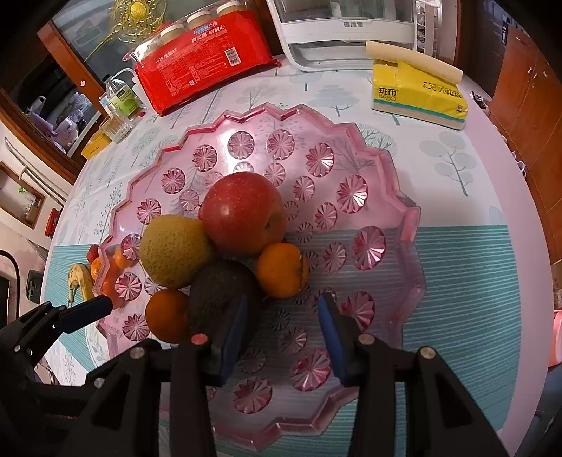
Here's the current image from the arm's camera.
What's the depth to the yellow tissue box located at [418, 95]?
Its depth is about 17.9 centimetres.

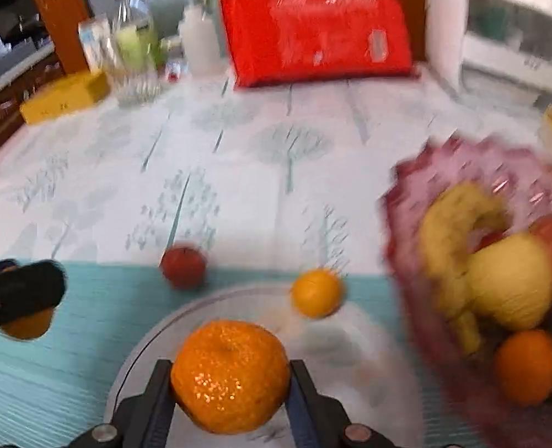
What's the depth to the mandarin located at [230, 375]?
Its depth is about 9.2 centimetres.

